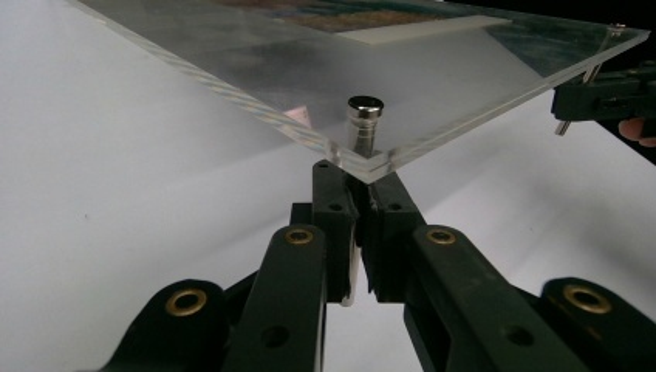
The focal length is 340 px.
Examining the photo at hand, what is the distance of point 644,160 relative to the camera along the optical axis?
0.440 metres

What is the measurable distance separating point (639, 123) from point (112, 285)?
33.2 centimetres

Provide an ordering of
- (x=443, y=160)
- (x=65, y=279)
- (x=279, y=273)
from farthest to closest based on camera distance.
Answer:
(x=443, y=160)
(x=65, y=279)
(x=279, y=273)

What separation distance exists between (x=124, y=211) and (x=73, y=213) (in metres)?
0.023

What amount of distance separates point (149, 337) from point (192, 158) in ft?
0.585

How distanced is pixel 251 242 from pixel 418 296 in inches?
5.29

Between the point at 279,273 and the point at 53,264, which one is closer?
the point at 279,273

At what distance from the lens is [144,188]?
0.190m

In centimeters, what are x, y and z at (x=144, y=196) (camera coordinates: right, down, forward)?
(-10.3, 0.5, 18.8)

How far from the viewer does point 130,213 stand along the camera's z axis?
180mm

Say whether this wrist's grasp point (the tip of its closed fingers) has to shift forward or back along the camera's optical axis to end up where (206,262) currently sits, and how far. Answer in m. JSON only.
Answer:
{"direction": "forward", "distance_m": 0.070}

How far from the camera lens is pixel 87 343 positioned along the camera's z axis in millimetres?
141

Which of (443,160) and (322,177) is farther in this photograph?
(443,160)

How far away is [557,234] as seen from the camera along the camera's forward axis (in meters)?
0.287

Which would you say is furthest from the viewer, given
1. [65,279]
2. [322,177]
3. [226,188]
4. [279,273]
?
[226,188]

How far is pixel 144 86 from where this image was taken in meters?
0.235

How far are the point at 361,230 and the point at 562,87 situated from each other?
196 mm

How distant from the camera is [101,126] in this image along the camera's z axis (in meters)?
0.205

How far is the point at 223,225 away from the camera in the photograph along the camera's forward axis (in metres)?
0.193

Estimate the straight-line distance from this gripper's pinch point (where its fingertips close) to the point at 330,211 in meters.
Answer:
0.030

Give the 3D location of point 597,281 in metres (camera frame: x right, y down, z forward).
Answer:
(0.217, 0.076, 0.268)

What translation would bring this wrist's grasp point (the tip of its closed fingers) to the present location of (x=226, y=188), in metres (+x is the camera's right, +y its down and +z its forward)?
(-0.068, 0.006, 0.100)

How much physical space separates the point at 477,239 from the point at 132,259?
227 millimetres

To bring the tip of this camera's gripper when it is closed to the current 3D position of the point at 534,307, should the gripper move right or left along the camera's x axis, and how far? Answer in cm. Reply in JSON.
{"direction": "right", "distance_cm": 3.4}

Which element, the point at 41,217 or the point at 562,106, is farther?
the point at 562,106

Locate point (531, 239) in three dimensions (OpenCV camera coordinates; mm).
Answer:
(166, 43, 272)

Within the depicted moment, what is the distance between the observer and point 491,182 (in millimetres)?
300
